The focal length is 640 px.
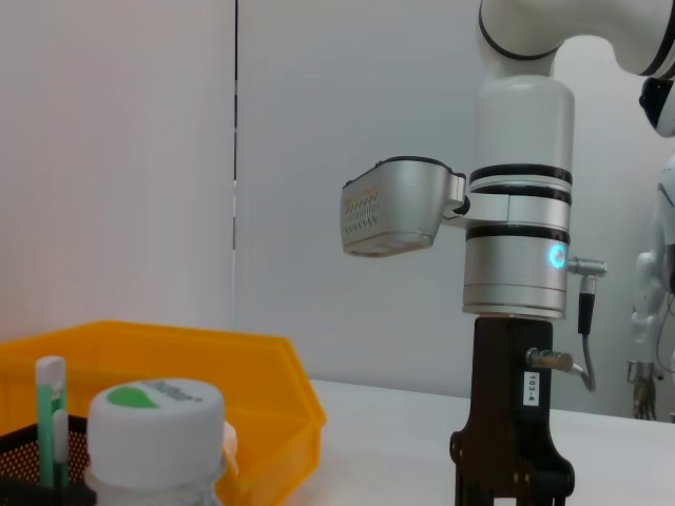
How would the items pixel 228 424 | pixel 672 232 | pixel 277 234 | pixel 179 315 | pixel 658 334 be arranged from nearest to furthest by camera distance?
pixel 228 424 → pixel 179 315 → pixel 277 234 → pixel 672 232 → pixel 658 334

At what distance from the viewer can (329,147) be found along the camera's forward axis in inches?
32.20

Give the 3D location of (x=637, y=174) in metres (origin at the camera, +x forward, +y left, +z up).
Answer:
(2.282, -1.080, 0.287)

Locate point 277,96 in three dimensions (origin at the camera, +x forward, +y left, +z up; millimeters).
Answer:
(835, 68, 207)

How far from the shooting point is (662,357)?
213.8cm

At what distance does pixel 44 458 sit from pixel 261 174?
562 mm

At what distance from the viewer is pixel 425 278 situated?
0.791m

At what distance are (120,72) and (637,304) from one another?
6.535ft

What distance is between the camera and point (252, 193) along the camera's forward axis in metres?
0.853

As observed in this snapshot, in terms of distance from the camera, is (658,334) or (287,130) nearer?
(287,130)

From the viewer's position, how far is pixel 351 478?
0.533m

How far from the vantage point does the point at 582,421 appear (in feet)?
2.276

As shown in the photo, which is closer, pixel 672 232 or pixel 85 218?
pixel 85 218

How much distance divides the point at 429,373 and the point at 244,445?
0.349m

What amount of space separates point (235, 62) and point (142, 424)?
0.771m

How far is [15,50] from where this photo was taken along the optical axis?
1.680 feet

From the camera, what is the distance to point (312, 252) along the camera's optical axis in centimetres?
83.2

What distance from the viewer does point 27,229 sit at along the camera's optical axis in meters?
0.532

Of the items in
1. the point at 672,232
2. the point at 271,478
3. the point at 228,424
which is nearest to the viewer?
the point at 271,478

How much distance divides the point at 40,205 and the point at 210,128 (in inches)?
11.63

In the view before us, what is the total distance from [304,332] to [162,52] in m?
0.380

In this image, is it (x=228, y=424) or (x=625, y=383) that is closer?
(x=228, y=424)

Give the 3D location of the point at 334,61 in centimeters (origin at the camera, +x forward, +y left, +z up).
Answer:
(81.0, -0.6, 24.5)
